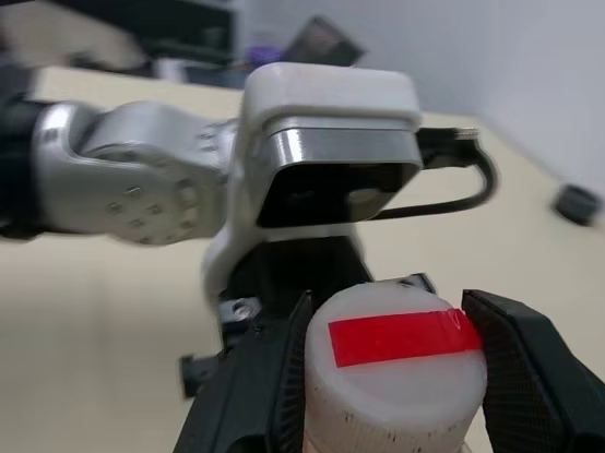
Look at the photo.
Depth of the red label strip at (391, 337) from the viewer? 9 cm
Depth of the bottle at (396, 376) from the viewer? 8 cm
